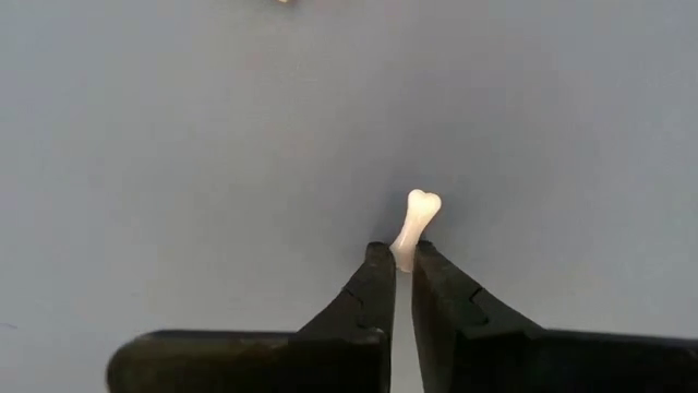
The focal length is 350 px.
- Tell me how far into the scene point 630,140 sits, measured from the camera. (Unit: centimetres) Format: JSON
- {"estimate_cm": 10.1}
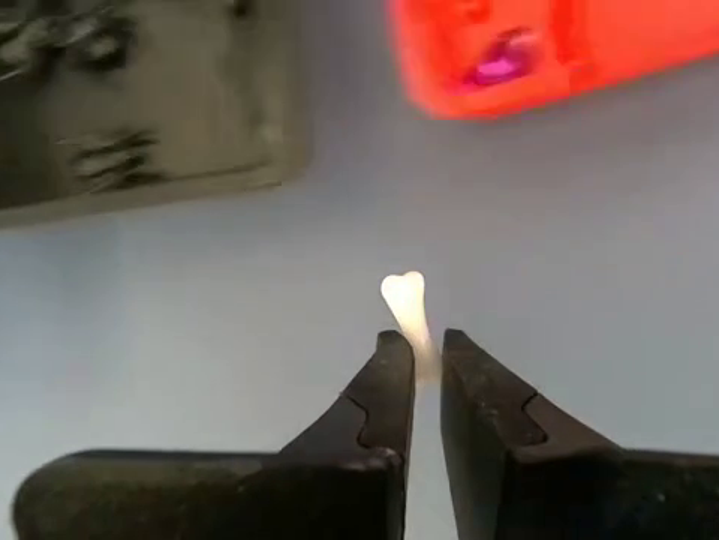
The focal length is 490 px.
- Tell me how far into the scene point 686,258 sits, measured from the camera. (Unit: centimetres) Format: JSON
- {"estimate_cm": 13.7}
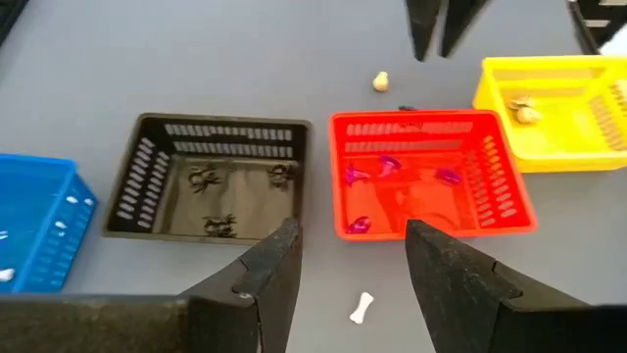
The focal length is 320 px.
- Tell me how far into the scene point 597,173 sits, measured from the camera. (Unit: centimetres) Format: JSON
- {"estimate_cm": 32.4}
